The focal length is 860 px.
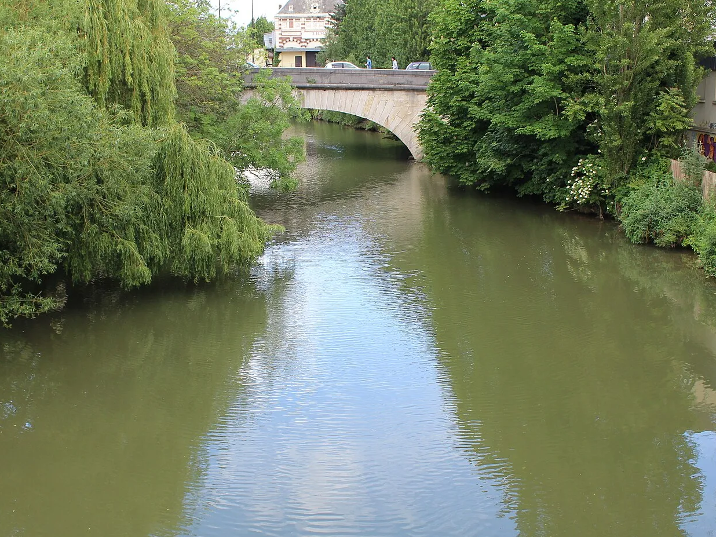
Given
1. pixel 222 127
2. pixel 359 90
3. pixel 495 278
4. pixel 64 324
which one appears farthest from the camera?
pixel 359 90

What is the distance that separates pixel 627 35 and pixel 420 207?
8.06 metres

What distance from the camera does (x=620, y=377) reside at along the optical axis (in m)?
13.0

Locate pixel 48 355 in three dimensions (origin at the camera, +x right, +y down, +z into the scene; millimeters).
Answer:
(-4940, 1395, 13659)

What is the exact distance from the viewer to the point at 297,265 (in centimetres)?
1906

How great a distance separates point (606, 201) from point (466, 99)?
249 inches

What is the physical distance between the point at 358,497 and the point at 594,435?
3410 mm

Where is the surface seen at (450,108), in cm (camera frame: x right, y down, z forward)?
(305, -526, 2844)

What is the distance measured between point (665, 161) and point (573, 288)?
20.8 feet

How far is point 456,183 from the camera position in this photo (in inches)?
1227

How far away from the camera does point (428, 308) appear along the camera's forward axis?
52.9 feet

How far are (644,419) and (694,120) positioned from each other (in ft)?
46.3

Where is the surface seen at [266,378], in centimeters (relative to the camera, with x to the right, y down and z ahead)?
(-138, 165, 1288)

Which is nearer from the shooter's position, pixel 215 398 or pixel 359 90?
pixel 215 398

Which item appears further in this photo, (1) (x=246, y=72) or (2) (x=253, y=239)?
(1) (x=246, y=72)

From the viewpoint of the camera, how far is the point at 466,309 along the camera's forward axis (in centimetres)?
1607

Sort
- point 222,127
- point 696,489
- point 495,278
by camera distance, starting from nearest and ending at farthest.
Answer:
point 696,489, point 495,278, point 222,127

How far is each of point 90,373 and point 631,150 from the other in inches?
604

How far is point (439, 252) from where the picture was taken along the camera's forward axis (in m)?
20.6

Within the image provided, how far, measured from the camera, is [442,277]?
60.5ft

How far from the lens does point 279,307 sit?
52.9ft

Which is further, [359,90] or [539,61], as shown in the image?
[359,90]

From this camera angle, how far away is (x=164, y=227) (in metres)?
15.6
